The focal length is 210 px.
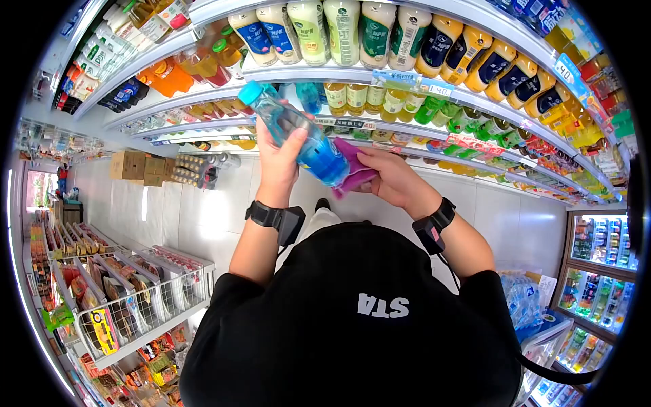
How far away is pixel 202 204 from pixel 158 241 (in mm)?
679

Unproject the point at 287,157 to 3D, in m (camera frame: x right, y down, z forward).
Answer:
(-0.054, -0.066, 0.280)

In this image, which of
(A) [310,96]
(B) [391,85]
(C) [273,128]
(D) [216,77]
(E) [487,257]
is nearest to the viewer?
(C) [273,128]

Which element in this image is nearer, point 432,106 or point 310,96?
point 432,106

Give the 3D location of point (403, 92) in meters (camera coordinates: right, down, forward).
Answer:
(0.208, -0.302, 0.472)

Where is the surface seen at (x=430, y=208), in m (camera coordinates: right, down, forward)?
(0.173, 0.006, 0.315)

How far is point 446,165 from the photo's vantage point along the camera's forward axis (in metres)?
1.109

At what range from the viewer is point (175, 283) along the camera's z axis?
1.037 metres

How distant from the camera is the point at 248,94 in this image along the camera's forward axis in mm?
214

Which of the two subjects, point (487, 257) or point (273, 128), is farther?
point (487, 257)

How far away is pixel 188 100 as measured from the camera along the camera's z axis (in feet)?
1.853

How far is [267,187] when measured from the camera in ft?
1.056

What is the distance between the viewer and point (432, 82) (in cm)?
36.8

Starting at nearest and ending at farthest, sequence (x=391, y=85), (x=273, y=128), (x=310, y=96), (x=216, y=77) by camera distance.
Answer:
(x=273, y=128), (x=391, y=85), (x=216, y=77), (x=310, y=96)

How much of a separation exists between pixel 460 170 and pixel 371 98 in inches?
35.87

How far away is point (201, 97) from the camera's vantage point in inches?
22.02

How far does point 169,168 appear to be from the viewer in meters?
1.256

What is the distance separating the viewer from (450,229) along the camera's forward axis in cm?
30.8

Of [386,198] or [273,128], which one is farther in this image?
[386,198]

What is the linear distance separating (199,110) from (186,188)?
111.6 cm

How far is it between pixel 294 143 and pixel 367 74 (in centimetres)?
28.4

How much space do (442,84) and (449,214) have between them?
30.4cm

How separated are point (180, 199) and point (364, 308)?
1858 mm
